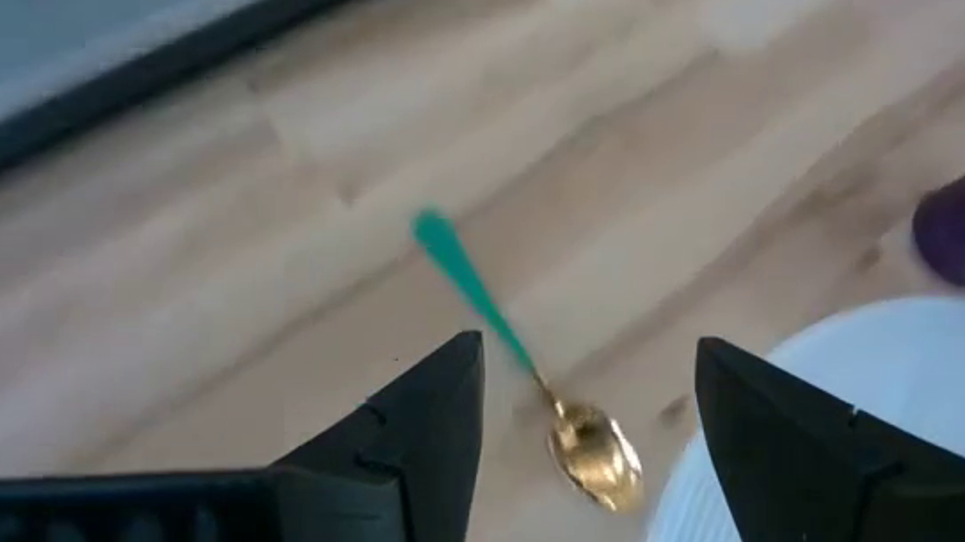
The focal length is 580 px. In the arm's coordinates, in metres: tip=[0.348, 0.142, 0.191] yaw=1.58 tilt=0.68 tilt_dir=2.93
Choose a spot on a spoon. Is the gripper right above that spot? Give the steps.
Spoon: pixel (507, 338)
Going straight down, the gripper lands at: (505, 411)
Gap right in the picture ≈ -0.001 m
Gap up in the picture ≈ 0.035 m
Picture right, in the arm's axes = (cos(yaw), sin(yaw)) = (cos(1.58), sin(1.58)) = (-0.009, 1.000)
Picture up, in the arm's axes = (-sin(yaw), cos(yaw)) = (-1.000, -0.009)
Move = gap right × picture right + gap up × picture up = -0.001 × (-0.009, 1.000) + 0.035 × (-1.000, -0.009) = (-0.035, -0.001) m
Goal = tip + move = (0.348, 0.142) + (-0.035, -0.001) = (0.313, 0.141) m
Distance to move = √((-0.035)² + (-0.001)²) = 0.035 m
Lined up (within 0.02 m)? 0.035 ≥ 0.02, so no
